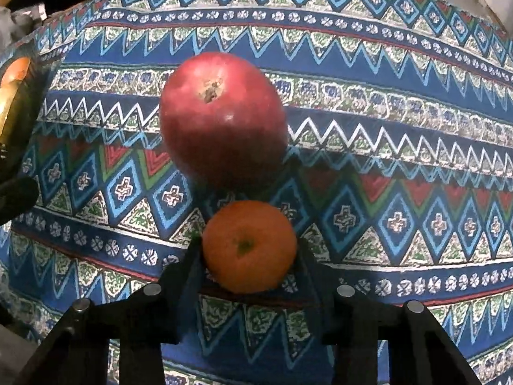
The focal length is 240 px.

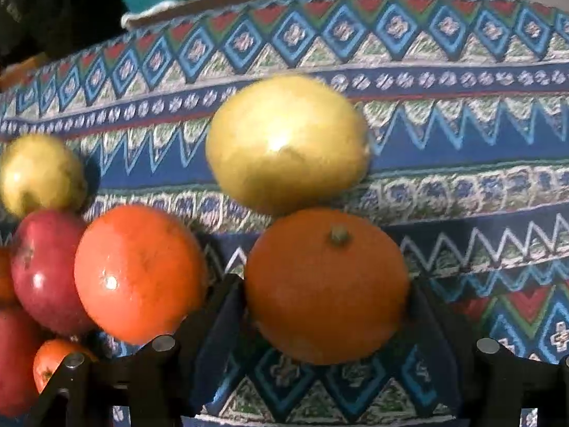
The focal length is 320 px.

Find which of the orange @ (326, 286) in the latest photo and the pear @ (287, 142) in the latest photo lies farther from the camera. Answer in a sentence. I think the pear.
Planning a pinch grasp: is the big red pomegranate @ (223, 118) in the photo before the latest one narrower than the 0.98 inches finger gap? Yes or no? no
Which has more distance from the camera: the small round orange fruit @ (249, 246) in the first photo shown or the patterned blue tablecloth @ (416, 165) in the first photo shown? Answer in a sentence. It's the patterned blue tablecloth.
